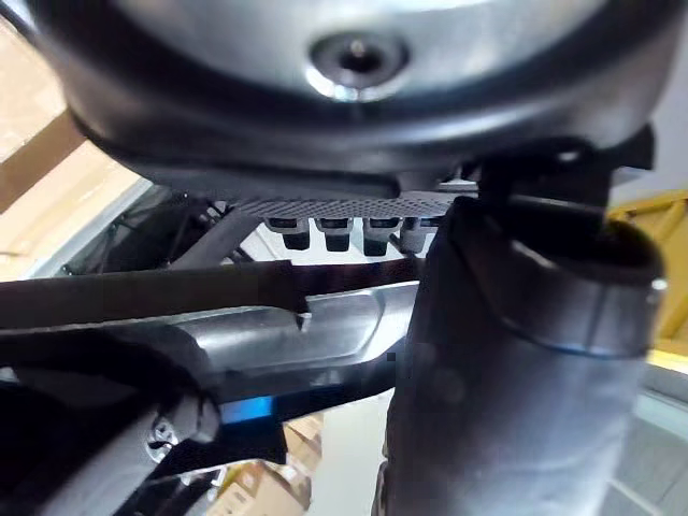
I'm wondering how far point (434, 162) is from point (527, 402).
1: 4.1 centimeters
2: 8.1 centimeters
1
what depth is point (183, 186) at
1: 11.9 centimeters
2: 23.9 centimeters
3: 2.9 centimeters
4: 5.9 centimeters
4
Depth comparison between point (29, 499) and point (323, 167): which is farther?
1: point (323, 167)
2: point (29, 499)
2
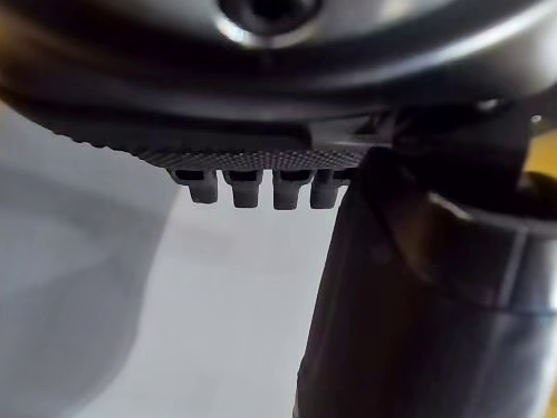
I'm wondering how far point (303, 392) is from point (325, 374).
1.1 centimeters
what depth is point (327, 106) at
1: 3.1 centimeters
2: 5.2 centimeters
2
